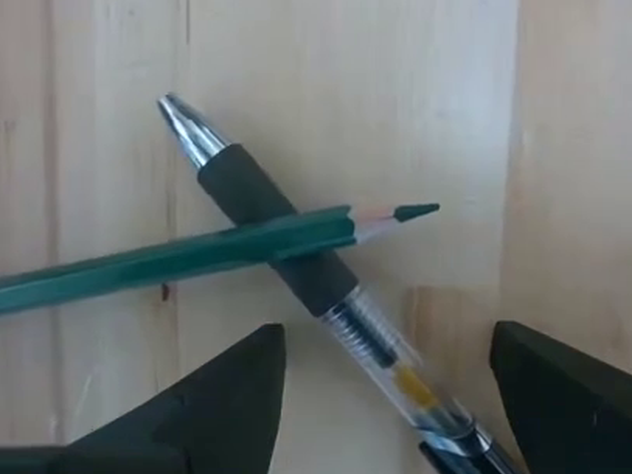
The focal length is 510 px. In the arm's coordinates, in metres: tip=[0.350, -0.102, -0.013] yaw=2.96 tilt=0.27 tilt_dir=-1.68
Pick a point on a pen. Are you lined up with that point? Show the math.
Pen: at (312, 283)
Spot straight below the gripper: (391, 337)
Offset right in the picture ≈ -0.016 m
Offset up in the picture ≈ 0.013 m
Picture right, in the arm's axes = (cos(yaw), sin(yaw)) = (cos(2.96), sin(2.96)) = (-0.984, 0.181)
Picture up, in the arm's axes = (-sin(yaw), cos(yaw)) = (-0.181, -0.984)
Move = offset right × picture right + offset up × picture up = -0.016 × (-0.984, 0.181) + 0.013 × (-0.181, -0.984) = (0.013, -0.016) m
New position = tip + move = (0.350, -0.102) + (0.013, -0.016) = (0.363, -0.118) m
Length of the move = √(0.013² + (-0.016)²) = 0.021 m
Lined up (within 0.02 m)? 0.021 ≥ 0.02, so no
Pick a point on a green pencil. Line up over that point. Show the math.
Green pencil: at (142, 266)
Spot straight below the gripper: (391, 337)
Offset right in the picture ≈ -0.050 m
Offset up in the picture ≈ 0.016 m
Picture right, in the arm's axes = (cos(yaw), sin(yaw)) = (cos(2.96), sin(2.96)) = (-0.984, 0.181)
Picture up, in the arm's axes = (-sin(yaw), cos(yaw)) = (-0.181, -0.984)
Move = offset right × picture right + offset up × picture up = -0.050 × (-0.984, 0.181) + 0.016 × (-0.181, -0.984) = (0.046, -0.025) m
New position = tip + move = (0.350, -0.102) + (0.046, -0.025) = (0.396, -0.127) m
Length of the move = √(0.046² + (-0.025)²) = 0.052 m
Lined up before moving (within 0.02 m)? 0.052 ≥ 0.02, so no
